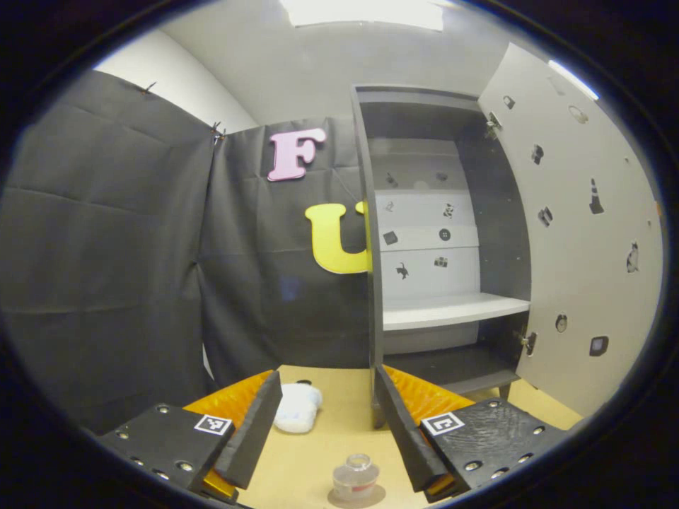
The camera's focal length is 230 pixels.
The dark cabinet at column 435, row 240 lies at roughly 0.727 metres from the camera.
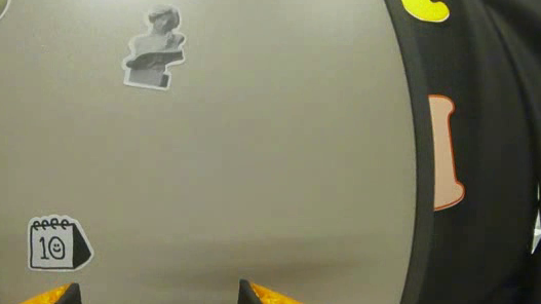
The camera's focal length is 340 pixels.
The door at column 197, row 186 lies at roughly 0.175 metres from the camera.
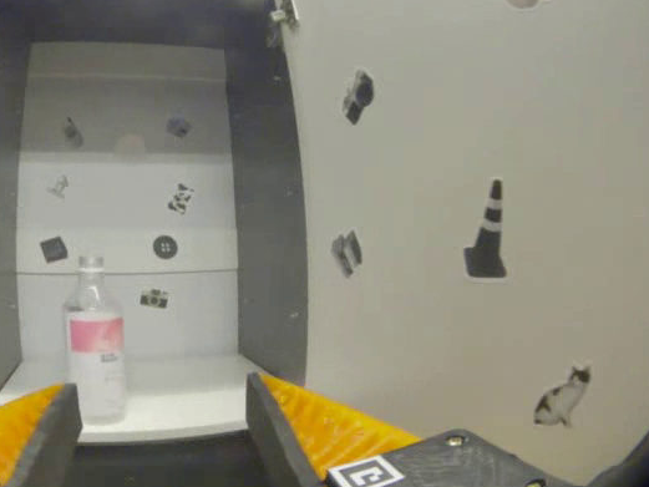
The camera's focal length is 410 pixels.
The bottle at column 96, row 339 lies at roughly 0.344 metres from the camera.
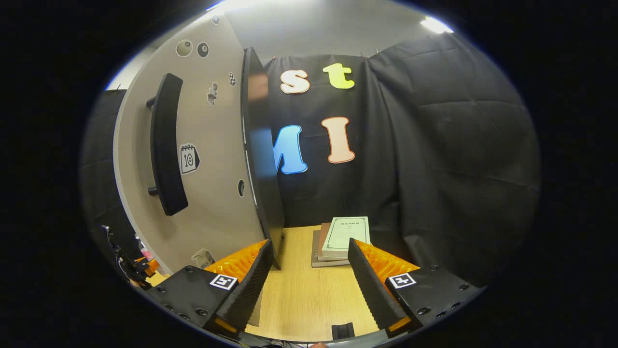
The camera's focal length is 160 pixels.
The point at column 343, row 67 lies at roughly 0.803 metres from the camera.
